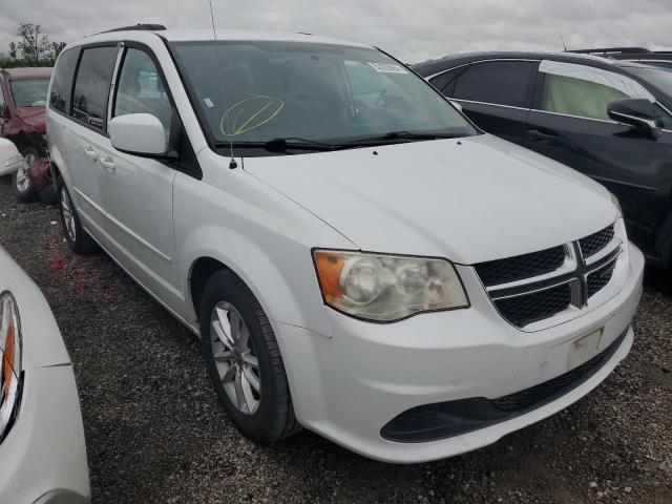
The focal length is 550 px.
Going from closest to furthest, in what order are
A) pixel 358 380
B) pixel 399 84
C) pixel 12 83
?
pixel 358 380 < pixel 399 84 < pixel 12 83

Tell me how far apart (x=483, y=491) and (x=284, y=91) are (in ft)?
6.29

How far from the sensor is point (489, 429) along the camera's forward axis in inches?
69.6

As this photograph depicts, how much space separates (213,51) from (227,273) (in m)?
1.24

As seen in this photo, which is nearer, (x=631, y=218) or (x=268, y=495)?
(x=268, y=495)

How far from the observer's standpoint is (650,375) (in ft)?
8.94

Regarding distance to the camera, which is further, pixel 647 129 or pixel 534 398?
pixel 647 129

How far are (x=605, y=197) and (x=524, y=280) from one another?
2.78 feet

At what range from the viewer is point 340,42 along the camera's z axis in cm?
326

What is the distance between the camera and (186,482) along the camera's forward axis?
6.79ft

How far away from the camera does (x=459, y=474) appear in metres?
2.09

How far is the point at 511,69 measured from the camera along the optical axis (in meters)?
4.35

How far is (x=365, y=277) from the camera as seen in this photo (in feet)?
5.48

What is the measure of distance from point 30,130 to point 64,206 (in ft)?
8.07

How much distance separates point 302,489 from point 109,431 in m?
0.93

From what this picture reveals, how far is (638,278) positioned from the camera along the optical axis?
7.38ft

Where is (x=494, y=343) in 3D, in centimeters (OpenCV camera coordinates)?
(48, 28, 166)

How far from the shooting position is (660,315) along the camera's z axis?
3.34 metres

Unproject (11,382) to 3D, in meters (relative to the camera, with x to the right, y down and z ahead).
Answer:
(-0.79, 0.32, 1.33)

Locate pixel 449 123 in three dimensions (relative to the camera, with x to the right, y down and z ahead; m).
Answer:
(0.61, -0.69, 2.91)

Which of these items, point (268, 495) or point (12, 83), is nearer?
point (268, 495)

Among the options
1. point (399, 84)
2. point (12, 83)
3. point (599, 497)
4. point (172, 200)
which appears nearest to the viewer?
point (599, 497)

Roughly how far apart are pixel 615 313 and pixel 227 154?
1.60 metres
